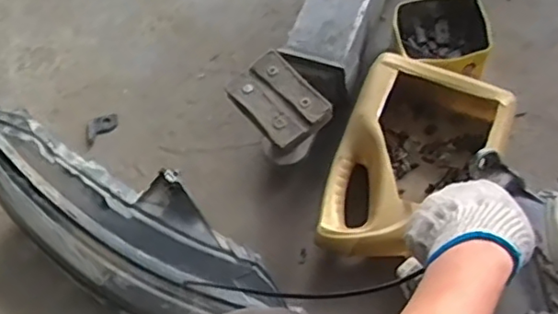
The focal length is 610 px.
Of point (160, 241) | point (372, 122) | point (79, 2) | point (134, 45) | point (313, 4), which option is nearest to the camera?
point (160, 241)

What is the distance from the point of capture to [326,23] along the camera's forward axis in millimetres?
885

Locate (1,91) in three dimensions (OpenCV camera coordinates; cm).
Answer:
(-47.4, -11.1, 103.6)

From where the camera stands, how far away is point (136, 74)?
998 mm

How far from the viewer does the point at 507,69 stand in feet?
3.295

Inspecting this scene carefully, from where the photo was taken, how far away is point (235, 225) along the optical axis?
0.909 m

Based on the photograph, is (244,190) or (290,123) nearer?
(290,123)

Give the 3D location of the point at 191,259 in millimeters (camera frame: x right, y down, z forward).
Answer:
(-105, 122, 727)

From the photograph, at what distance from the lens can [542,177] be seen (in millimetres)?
903

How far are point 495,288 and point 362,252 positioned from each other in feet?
1.289

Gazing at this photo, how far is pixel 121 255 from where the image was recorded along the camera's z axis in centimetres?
74.1

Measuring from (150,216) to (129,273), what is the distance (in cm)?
7.8

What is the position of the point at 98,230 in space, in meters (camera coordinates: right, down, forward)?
(-0.222, 0.090, 0.745)

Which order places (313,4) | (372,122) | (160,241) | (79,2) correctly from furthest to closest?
(79,2) > (313,4) > (372,122) > (160,241)

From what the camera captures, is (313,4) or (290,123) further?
(313,4)

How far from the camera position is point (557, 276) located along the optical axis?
0.525 meters

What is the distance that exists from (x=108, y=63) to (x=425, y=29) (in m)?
0.528

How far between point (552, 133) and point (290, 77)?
17.03 inches

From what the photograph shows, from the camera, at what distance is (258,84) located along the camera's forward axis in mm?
785

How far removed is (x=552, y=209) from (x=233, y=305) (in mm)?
360

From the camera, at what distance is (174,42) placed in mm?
1040

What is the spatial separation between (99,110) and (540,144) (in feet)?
2.280

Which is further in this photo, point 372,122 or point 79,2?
point 79,2
